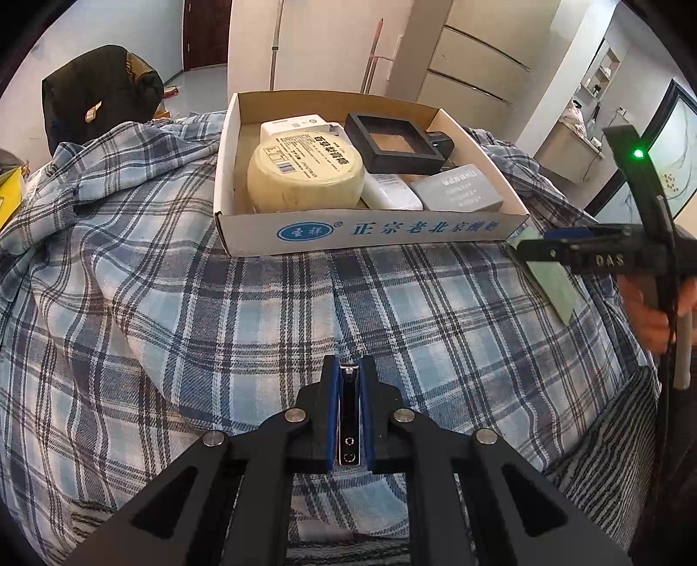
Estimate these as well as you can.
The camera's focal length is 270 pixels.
The grey packet at pixel (458, 186) further away than the blue plaid cloth at pixel (183, 314)? Return a boolean. true
How far is the spot at (371, 289) located from the spot at (282, 89)? Answer in cm. Round it. Use a full sentence. From the spot at (371, 289) to the spot at (282, 89) it is 158 cm.
What's the z-distance of the round cream tin at pixel (304, 172) from the camera? Answer in cm. Round it. Use a full sentence. The estimated depth of the round cream tin at pixel (304, 172) from the camera is 13 cm.
The spot at (171, 451) and the grey packet at pixel (458, 186): distance? Answer in cm. Round it. Use a full sentence. The spot at (171, 451) and the grey packet at pixel (458, 186) are 26 cm apart.
i need the depth for the small chrome nail clipper at pixel (349, 418)
Answer in cm. Round it. Use a full sentence. The distance from the camera to the small chrome nail clipper at pixel (349, 418) comes out to 9 cm.
Depth of the spot at (371, 289) from the viewer? Answer in cm. Round it. Use a full sentence. The range from the camera to the spot at (371, 289) is 16 cm.
